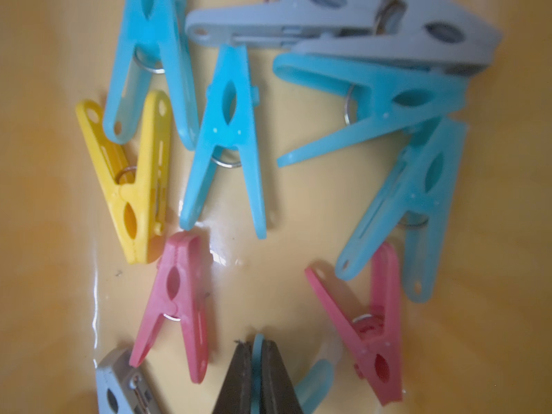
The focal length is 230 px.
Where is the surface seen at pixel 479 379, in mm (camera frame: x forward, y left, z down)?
(71, -59, 47)

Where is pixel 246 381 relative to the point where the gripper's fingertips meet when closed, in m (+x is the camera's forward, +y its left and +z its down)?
(-0.022, 0.001, -0.004)

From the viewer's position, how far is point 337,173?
0.084m

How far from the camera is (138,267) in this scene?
89mm

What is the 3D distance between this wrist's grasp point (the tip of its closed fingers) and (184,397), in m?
0.042

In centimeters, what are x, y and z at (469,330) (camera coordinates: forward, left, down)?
(7.6, -6.0, 3.6)

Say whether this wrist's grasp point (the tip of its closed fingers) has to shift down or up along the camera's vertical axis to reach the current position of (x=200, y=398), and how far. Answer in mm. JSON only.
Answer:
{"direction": "down", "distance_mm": 24}

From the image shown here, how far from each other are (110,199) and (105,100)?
0.033 m

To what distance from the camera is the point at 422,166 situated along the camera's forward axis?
0.246 feet

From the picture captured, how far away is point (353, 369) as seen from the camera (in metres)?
0.095

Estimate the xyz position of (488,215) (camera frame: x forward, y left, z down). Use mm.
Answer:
(76, -64, 3)

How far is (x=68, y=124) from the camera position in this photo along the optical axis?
0.256 feet

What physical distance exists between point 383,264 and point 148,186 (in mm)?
85

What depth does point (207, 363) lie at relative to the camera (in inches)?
3.65

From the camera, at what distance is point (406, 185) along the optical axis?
75 mm

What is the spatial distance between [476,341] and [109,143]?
13.3 cm

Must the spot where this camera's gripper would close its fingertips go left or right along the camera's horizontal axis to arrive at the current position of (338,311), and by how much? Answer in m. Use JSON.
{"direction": "right", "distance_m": 0.030}

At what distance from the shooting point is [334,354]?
9.4 centimetres

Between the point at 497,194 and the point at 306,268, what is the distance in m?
0.060

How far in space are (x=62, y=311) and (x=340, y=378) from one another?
0.116 metres

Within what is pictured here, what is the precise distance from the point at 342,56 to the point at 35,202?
0.108 meters

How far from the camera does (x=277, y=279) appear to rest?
0.291 ft
